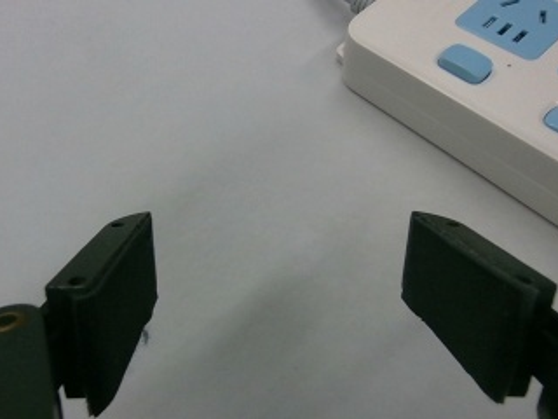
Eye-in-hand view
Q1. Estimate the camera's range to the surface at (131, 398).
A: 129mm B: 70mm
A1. A

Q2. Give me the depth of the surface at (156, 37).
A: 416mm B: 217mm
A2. B

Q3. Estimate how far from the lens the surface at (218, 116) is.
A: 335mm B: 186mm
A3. B

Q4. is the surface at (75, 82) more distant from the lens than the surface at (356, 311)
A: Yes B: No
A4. A

